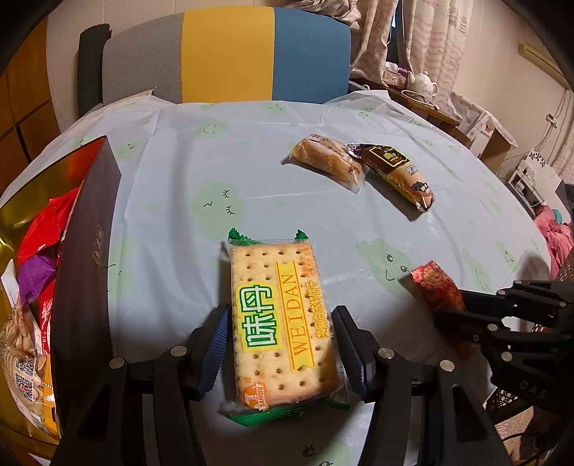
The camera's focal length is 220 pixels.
Question: Of the surface at column 346, row 143 and the surface at column 198, row 246, which one is farther from the camera?
Answer: The surface at column 346, row 143 is the farther one.

Question: From the camera, how far is the surface at column 168, row 332 in mm?
Answer: It's 111 millimeters away.

Question: Less than 200 millimeters from the camera: is that where the surface at column 137, row 357 is? True or false?
Answer: True.

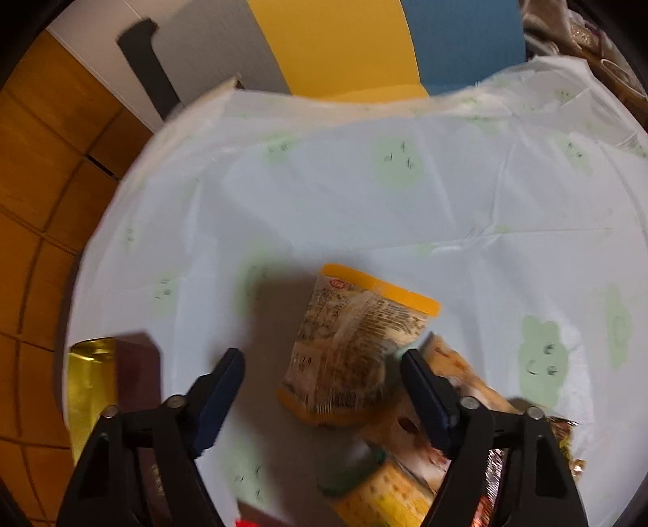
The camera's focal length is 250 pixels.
Question: Of the surface at column 450, row 166 and the surface at column 348, row 159, which one is farther from the camera?
Answer: The surface at column 348, row 159 is the farther one.

Question: From the camera, how far is the surface at column 227, row 483 in mm?
Answer: It's 138 millimeters away.

Question: Less than 100 millimeters from the camera: is that where the surface at column 341, row 175 is? True or false?
Answer: False.

